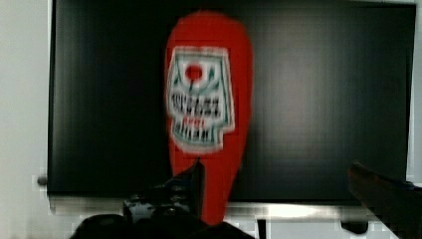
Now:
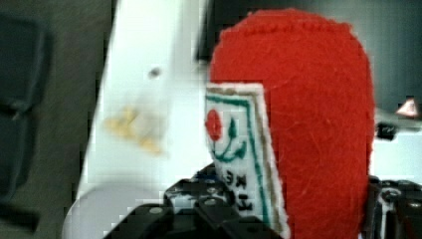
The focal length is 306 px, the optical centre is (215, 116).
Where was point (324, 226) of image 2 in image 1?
moved
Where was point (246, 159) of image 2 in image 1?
moved
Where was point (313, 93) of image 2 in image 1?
moved
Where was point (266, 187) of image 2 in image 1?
moved
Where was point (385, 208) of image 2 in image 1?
moved
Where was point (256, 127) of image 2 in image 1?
moved
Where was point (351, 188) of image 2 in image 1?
moved
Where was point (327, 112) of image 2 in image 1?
moved
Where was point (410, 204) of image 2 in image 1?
on the gripper
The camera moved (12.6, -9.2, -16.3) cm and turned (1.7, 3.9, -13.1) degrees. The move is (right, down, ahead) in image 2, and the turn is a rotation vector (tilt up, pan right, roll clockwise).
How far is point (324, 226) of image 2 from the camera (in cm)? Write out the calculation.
Match in image 1: it moved, so can't triangulate
Depth by eye ≈ 12.9 cm
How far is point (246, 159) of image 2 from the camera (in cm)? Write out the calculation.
Match in image 1: it moved, so can't triangulate
Depth by eye ≈ 12.5 cm
